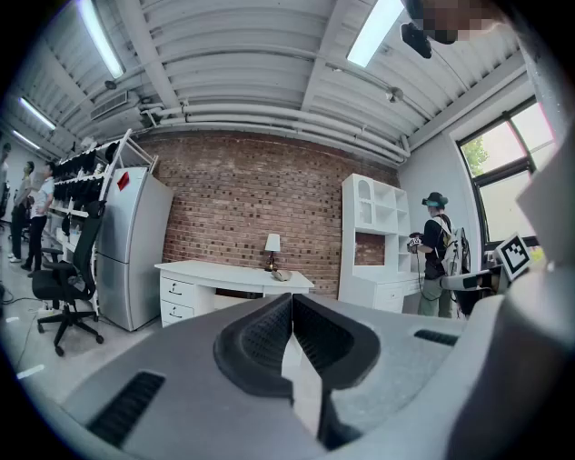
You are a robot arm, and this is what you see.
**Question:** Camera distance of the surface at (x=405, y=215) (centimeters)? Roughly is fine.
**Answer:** 157cm.

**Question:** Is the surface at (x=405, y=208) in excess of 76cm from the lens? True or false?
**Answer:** True.

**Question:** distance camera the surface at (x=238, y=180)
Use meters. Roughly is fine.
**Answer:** 1.51m.

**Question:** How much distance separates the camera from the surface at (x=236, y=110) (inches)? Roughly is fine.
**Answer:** 48in.

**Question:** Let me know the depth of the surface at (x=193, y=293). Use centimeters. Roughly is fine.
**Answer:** 82cm.

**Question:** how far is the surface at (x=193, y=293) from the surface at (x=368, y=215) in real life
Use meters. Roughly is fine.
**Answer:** 1.80m.

